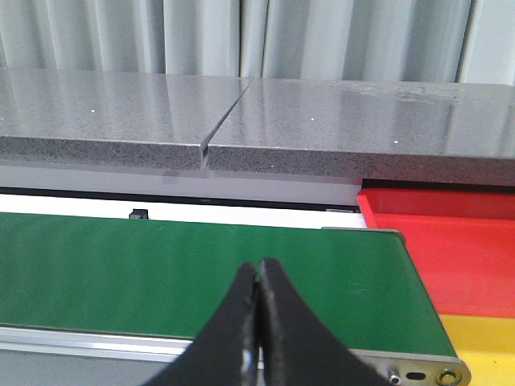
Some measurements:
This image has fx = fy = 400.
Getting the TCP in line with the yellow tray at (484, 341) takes nineteen centimetres to the right and seventeen centimetres down.
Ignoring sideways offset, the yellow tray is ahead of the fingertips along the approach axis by seventeen centimetres.
